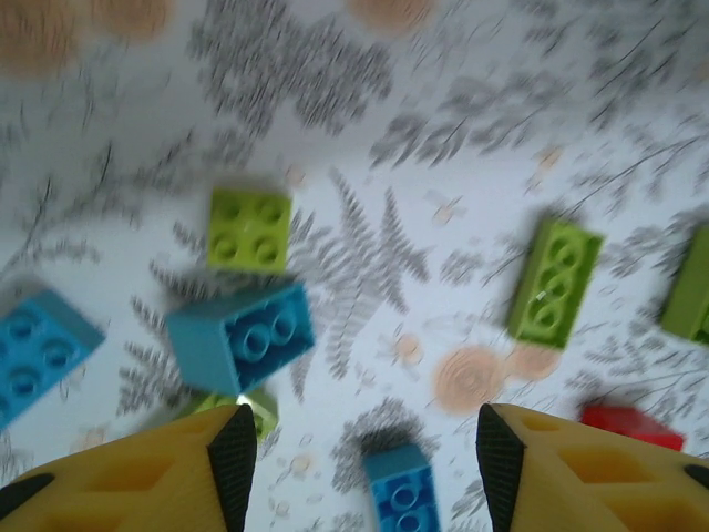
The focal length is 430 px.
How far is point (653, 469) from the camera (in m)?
0.062
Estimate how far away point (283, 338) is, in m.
0.188
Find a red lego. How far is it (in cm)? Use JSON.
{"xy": [622, 420], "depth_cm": 23.9}
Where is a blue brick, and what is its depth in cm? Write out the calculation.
Pixel: (233, 340)
Edges: (176, 360), (310, 325)
Span in pixels = sqrt((310 - 176)^2 + (360 - 325)^2) = 138 px
Real span: about 5.9 cm
Distance from the camera = focal length * real span / span in pixels = 430 * 5.9 / 138 = 18.4 cm
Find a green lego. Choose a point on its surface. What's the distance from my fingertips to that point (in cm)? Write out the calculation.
Where the fingertips would meet: at (366, 424), depth: about 9.4 cm
Green lego: at (565, 252), depth: about 22.0 cm
Forward = object depth - fingertip depth = 22.0 - 9.4 = 12.6 cm
Right of the fingertips: about 10.5 cm
Down from the fingertips: about -4.2 cm
Distance = sqrt(forward^2 + right^2 + down^2) = sqrt(12.6^2 + 10.5^2 + (-4.2)^2) = 16.9 cm
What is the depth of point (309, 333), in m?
0.199
